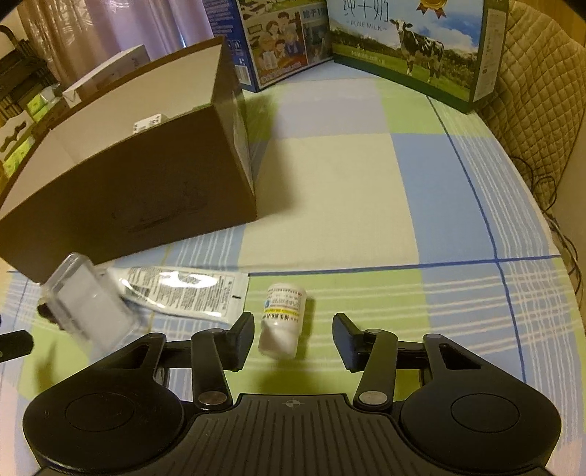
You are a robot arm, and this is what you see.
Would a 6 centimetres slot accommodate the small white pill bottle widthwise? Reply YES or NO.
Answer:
YES
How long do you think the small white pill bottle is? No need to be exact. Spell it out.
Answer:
five centimetres
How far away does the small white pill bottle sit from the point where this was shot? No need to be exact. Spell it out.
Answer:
seventeen centimetres
